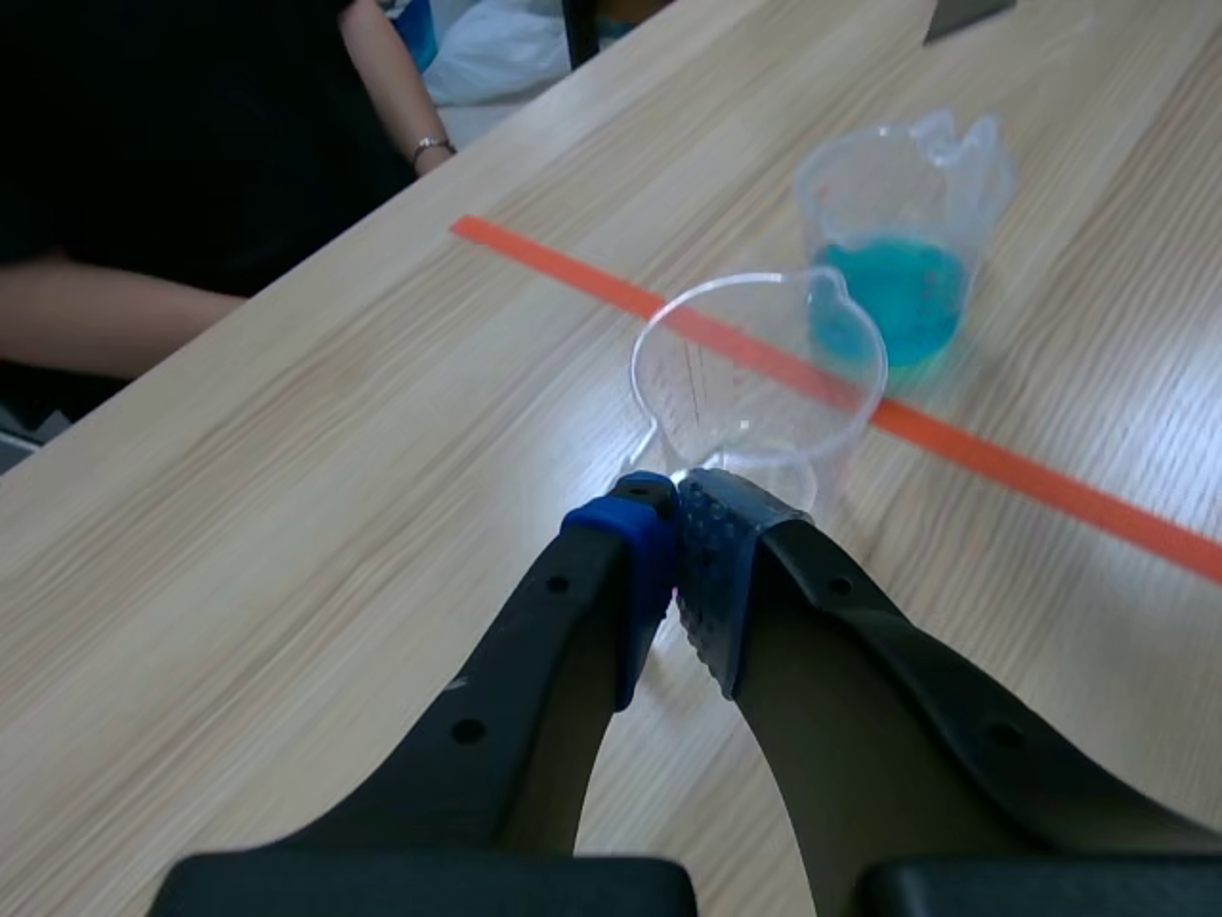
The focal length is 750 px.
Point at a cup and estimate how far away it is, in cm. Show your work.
Position in the image: (902, 205)
Opposite edges: (888, 126), (946, 344)
Apparent size = sqrt((946 - 888)**2 + (344 - 126)**2) = 226 px
True size ~ 11.0 cm
Depth = focal length * true size / apparent size = 750 * 11.0 / 226 = 36.5 cm
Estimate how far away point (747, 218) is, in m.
0.473
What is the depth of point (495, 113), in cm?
218.2
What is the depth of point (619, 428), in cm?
38.4
